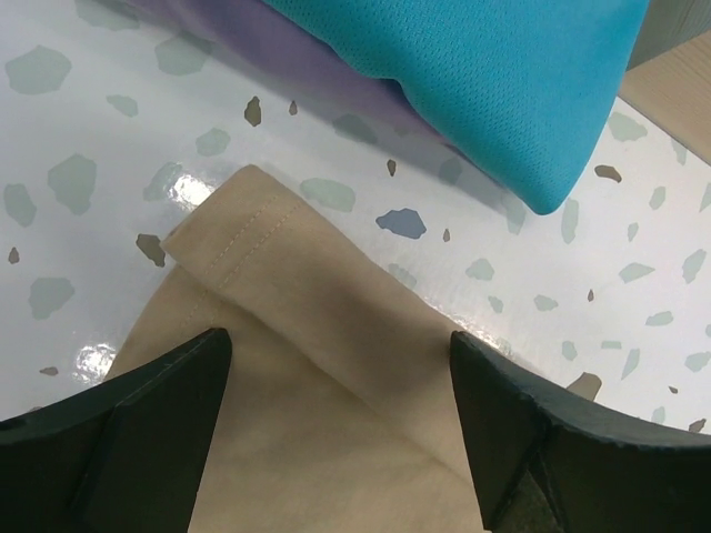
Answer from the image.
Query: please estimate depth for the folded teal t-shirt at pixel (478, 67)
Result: 11.2 centimetres
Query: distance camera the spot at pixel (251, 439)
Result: 15.3 centimetres
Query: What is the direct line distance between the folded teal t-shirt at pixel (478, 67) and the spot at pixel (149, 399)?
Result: 11.2 centimetres
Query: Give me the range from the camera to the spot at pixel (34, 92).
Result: 14.0 centimetres
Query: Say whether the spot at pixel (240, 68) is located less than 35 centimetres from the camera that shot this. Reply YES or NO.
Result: YES
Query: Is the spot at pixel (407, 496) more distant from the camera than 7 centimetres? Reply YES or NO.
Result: YES
